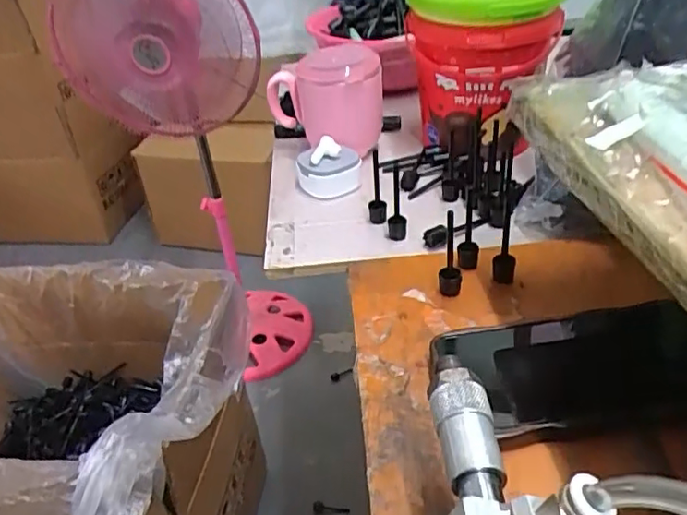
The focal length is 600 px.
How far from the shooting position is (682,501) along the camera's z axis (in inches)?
5.84

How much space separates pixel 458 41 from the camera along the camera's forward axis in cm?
48.3

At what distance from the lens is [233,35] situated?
3.325 ft

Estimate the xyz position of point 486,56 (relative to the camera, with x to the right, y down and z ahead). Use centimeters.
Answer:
(11.7, -16.5, 49.4)

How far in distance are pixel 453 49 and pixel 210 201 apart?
2.766 ft

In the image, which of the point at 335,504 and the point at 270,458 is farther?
the point at 270,458

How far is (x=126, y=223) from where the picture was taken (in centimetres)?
184.1

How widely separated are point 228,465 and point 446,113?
0.615m

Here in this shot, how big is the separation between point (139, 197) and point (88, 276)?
88.5 cm

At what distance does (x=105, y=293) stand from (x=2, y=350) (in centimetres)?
20.0

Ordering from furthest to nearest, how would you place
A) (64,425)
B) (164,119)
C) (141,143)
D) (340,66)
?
(141,143) > (164,119) > (64,425) > (340,66)

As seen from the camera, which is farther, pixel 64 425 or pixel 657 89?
pixel 64 425

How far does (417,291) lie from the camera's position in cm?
41.1

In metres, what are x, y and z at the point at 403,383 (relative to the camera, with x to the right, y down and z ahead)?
(0.035, 0.073, 0.351)

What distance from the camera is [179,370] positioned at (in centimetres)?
86.4

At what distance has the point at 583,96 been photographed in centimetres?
31.2

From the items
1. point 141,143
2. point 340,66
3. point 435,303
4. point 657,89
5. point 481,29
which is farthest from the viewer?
point 141,143

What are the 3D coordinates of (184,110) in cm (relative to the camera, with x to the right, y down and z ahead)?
(-29.1, -26.9, 110.0)

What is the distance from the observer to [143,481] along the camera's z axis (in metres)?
0.630

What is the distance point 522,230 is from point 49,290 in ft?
2.592

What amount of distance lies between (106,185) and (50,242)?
1.036ft

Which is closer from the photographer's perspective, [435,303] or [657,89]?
[657,89]

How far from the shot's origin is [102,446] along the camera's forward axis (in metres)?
0.583
